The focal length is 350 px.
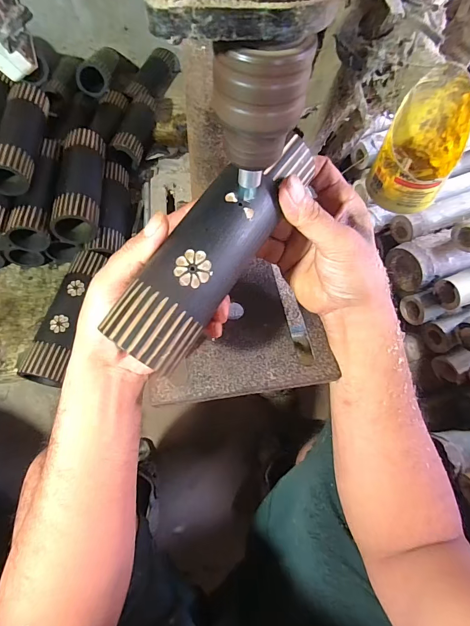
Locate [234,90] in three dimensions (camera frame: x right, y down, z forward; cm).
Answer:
(0.0, -9.2, 13.9)

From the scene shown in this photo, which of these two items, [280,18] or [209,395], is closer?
[280,18]

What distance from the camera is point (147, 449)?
2.884ft

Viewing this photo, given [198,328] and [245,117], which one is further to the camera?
[198,328]

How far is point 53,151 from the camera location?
50.0 centimetres

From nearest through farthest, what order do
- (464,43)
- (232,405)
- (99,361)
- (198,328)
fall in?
(198,328) < (99,361) < (464,43) < (232,405)

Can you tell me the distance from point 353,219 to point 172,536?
856 millimetres

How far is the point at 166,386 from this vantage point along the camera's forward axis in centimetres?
28.5

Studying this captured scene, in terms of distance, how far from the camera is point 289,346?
30.8 centimetres

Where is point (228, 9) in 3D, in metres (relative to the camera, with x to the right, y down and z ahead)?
(-0.002, -0.095, 0.104)

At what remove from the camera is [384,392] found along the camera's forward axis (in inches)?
11.19

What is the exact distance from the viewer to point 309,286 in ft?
0.930

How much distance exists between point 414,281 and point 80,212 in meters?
0.494

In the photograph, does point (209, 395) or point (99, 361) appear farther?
point (209, 395)

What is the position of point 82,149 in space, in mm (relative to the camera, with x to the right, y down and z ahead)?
(-225, -242, 495)

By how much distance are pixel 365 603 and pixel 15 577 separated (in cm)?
31.6

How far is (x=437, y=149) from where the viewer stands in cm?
45.7

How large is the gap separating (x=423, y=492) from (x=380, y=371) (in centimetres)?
10.5

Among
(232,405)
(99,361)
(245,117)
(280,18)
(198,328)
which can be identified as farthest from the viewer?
(232,405)

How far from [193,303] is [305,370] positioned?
13.6cm

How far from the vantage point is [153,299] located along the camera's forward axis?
0.658 ft

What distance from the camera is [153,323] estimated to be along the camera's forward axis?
0.653 feet

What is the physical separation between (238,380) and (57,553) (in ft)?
0.598
